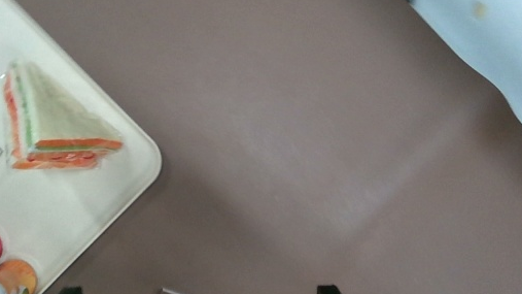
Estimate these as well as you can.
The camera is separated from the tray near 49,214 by 46.5 centimetres.
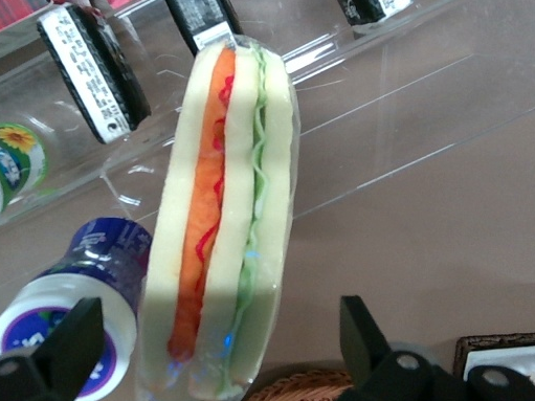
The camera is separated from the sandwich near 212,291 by 15.0 centimetres.
